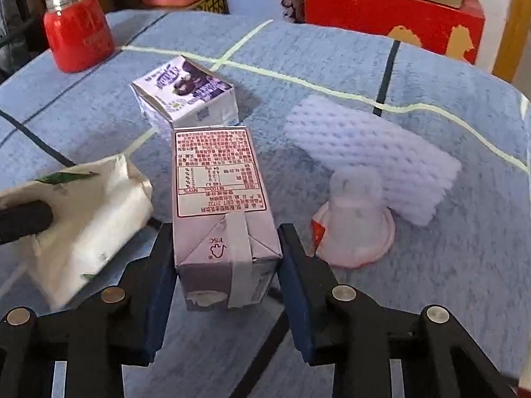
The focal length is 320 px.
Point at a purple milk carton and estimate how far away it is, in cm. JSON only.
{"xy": [227, 251], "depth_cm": 10.4}
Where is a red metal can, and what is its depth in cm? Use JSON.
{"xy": [77, 30], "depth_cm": 33.5}
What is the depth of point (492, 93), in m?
0.220
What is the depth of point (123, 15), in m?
0.471
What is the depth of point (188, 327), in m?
0.143
